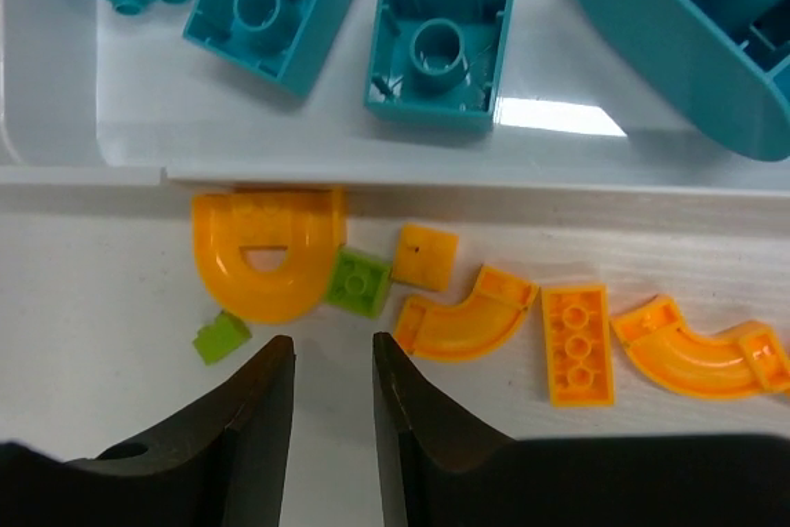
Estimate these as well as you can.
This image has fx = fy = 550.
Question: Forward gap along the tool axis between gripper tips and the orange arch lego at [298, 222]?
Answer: Approximately 0.036 m.

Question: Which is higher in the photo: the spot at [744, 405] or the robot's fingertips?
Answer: The robot's fingertips.

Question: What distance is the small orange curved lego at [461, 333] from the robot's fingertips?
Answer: Approximately 0.037 m.

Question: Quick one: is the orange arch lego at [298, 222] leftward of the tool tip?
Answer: Yes.

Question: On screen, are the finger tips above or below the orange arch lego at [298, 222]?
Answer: Below.

